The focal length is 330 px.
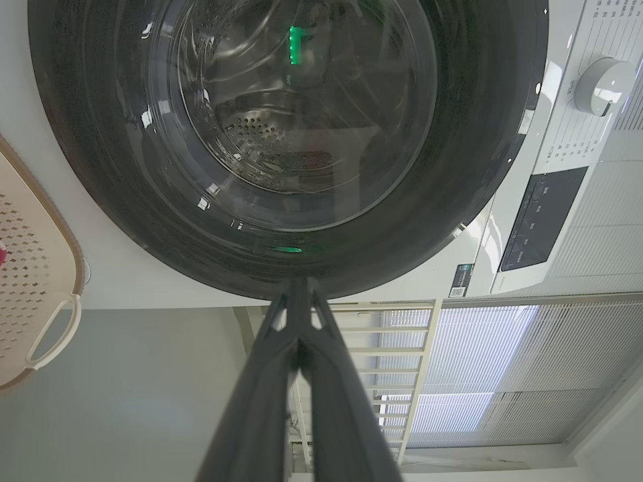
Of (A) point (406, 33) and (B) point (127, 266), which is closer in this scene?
(A) point (406, 33)

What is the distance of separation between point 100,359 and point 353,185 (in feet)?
2.036

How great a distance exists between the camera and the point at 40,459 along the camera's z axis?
1.574ft

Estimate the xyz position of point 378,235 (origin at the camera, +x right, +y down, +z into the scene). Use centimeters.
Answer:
(6.9, -0.8, 41.1)

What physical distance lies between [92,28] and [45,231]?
0.267m

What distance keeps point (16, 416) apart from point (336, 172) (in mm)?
579

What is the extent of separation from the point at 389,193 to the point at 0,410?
605 millimetres

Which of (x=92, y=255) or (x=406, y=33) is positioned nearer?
(x=406, y=33)

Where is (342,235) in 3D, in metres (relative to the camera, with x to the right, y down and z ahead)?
(0.026, -0.008, 0.424)

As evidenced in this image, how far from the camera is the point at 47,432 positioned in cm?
49.4

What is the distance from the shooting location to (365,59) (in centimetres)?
34.6

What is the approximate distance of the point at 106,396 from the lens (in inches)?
25.80

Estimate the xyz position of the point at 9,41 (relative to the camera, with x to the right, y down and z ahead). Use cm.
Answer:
(-32.9, -21.1, 30.1)

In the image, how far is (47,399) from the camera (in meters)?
0.497

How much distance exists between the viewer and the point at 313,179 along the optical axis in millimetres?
421

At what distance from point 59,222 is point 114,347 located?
15.81 inches

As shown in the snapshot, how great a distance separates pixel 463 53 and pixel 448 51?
15 millimetres

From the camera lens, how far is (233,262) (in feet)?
1.351

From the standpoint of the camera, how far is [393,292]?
0.471 meters

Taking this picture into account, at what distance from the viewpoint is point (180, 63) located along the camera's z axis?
33.0 cm
